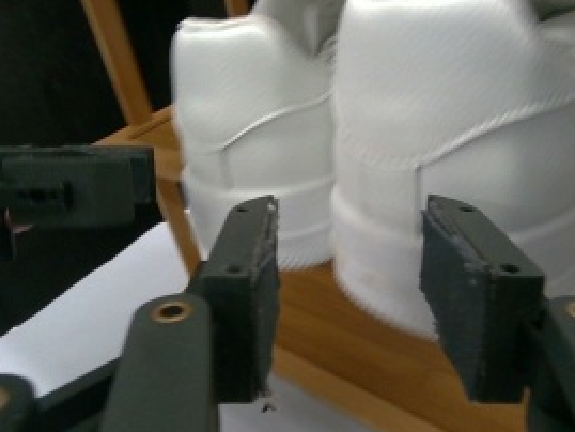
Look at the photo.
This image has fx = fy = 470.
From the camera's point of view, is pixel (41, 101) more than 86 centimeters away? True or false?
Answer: True
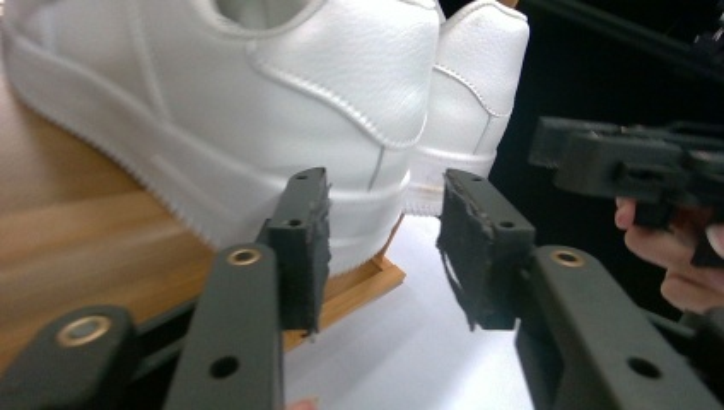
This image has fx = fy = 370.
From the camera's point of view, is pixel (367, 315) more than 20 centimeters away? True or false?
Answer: True
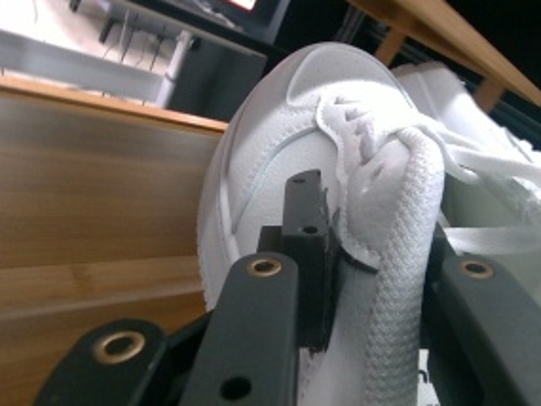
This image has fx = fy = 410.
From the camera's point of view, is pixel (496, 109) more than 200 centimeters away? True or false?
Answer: False
